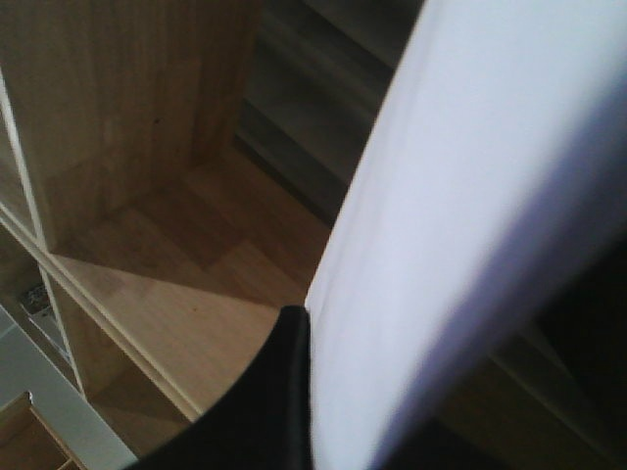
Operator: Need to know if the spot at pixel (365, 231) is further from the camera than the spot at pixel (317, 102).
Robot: Nope
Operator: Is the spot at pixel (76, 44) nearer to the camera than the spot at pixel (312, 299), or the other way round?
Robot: spot at pixel (312, 299)
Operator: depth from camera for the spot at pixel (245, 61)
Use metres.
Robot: 0.635
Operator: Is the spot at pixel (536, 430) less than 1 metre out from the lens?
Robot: Yep
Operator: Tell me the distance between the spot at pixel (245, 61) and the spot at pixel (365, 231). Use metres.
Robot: 0.595
